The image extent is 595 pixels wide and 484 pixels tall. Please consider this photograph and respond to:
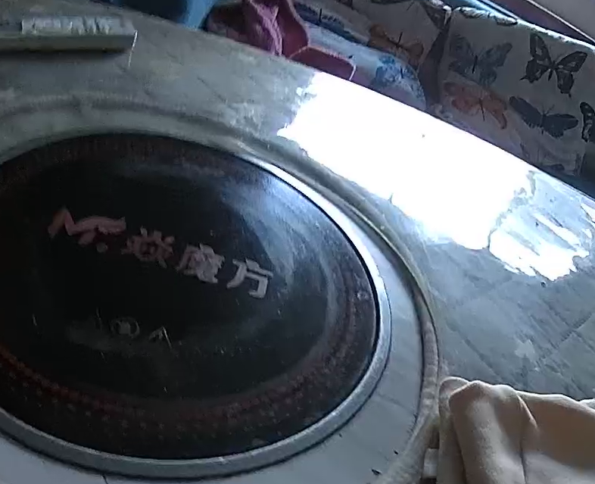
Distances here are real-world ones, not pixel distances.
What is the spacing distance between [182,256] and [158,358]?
2.63 inches

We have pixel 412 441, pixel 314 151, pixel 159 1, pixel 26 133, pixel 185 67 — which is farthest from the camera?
pixel 159 1

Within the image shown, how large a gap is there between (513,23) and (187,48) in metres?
1.53

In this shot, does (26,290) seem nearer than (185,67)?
Yes

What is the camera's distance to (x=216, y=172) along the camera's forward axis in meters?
0.34

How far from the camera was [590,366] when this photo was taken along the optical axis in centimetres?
32.0

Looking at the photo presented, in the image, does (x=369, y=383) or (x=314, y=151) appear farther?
(x=314, y=151)

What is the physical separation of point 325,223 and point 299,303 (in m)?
0.08

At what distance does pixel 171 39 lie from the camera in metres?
0.50

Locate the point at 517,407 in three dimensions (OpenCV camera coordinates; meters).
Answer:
(0.094, 0.069, 0.220)

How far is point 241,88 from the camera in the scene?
449 mm

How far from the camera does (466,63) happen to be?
1.72m

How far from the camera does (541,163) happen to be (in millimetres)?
1788

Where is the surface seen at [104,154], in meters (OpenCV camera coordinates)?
(-0.115, -0.056, 0.320)

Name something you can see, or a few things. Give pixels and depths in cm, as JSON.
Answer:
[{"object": "cream garment", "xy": [578, 463], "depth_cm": 21.6}, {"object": "black round induction cooktop", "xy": [147, 304], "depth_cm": 24.1}, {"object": "remote", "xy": [41, 35], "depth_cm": 39.7}]

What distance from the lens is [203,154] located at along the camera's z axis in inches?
13.99

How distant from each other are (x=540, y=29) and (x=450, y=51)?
0.33 meters

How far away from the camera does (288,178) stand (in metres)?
0.37
